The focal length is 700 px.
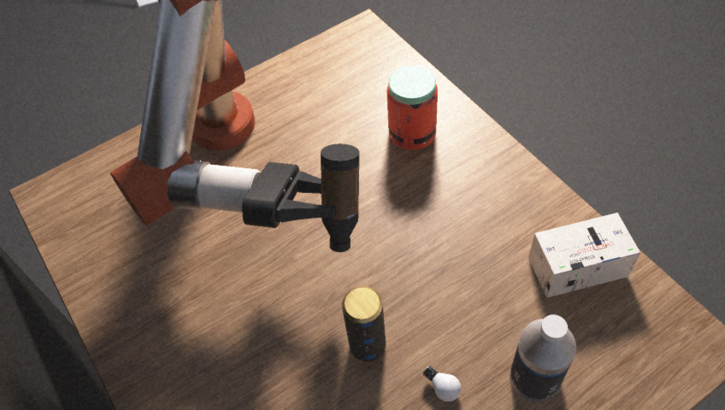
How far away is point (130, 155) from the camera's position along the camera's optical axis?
49.03 inches

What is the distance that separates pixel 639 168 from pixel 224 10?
1.60 metres

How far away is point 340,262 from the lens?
1.09m

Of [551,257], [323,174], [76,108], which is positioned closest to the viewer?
[323,174]

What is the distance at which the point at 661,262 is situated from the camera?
6.283ft

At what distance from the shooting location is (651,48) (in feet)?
7.86

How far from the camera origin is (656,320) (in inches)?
39.43

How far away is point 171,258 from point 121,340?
0.490 feet

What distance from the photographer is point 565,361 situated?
847mm

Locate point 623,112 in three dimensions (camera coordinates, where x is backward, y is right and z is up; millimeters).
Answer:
(-2236, 840, 298)

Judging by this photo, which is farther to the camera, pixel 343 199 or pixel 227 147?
pixel 227 147

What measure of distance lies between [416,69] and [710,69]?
1609 mm

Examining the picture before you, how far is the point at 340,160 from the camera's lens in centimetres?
90.2

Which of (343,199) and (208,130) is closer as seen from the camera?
(343,199)

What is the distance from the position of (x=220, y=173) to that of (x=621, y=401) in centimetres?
62.7

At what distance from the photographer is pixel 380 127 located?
1246mm

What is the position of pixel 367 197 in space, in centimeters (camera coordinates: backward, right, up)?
(-115.9, 0.8, 1.2)

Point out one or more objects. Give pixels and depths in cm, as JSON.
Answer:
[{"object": "bottle", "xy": [340, 192], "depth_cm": 92.4}, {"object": "jar", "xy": [412, 107], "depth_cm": 112.0}, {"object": "box", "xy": [582, 254], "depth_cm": 99.0}, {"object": "bulb", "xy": [443, 384], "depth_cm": 93.1}]
